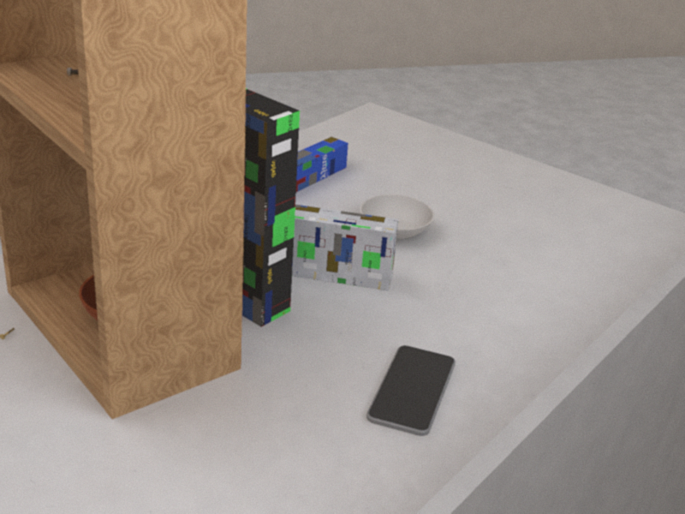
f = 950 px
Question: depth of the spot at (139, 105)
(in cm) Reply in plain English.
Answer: About 90 cm from the camera.

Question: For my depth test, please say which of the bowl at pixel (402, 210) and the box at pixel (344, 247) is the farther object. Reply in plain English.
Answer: The bowl is more distant.

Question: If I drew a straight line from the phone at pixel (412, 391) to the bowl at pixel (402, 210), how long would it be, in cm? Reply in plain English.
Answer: roughly 45 cm

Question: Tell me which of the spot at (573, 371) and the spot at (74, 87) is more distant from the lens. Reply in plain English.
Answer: That's the spot at (74, 87).

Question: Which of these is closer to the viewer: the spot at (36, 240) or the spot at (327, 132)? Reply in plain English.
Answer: The spot at (36, 240).

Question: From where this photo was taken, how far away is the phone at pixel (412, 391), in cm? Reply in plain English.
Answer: 112 cm.

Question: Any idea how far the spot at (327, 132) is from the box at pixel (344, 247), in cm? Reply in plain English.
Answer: Roughly 54 cm in a straight line.

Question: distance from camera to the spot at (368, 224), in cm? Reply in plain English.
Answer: Roughly 129 cm from the viewpoint.

